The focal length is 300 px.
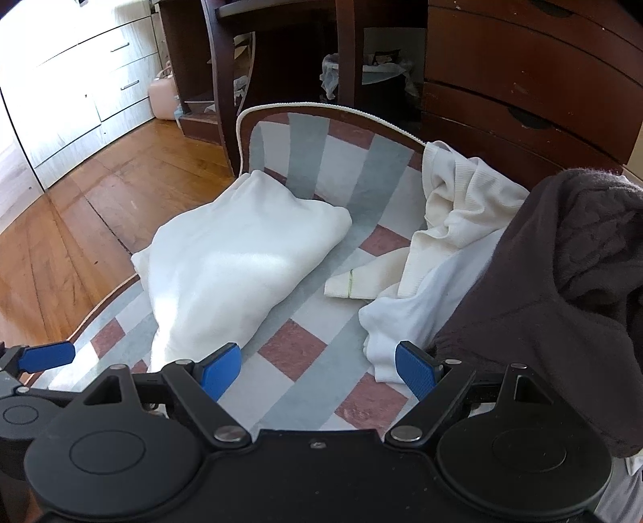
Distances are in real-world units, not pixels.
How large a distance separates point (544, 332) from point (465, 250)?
0.145 meters

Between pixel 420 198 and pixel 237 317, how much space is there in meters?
0.312

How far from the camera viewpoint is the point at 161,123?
3.396ft

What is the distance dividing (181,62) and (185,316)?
0.884 meters

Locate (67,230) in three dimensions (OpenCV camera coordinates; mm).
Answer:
(-694, -144, 614)

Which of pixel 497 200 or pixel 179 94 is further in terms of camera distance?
pixel 179 94

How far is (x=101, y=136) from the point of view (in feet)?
3.161

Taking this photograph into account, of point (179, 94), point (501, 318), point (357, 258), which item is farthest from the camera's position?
point (179, 94)

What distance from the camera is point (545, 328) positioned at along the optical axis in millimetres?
193

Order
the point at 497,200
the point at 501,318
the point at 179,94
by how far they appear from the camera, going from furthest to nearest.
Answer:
the point at 179,94 > the point at 497,200 > the point at 501,318

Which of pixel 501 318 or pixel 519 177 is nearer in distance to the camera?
pixel 501 318

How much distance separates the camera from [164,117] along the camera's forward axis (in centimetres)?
101.0

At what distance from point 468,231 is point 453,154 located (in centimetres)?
9.6

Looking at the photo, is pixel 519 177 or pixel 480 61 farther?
pixel 519 177

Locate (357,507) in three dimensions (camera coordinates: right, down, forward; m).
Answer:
(0.006, 0.035, 0.038)

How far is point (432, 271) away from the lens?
0.310 meters

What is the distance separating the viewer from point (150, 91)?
3.126 ft

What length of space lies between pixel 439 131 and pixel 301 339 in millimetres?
365

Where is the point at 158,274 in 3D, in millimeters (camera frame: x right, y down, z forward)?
(-227, -12, 389)

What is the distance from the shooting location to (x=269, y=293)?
0.368 m

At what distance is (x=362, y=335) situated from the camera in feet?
1.225

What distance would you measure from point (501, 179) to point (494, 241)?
0.081 meters

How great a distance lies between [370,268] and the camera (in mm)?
398
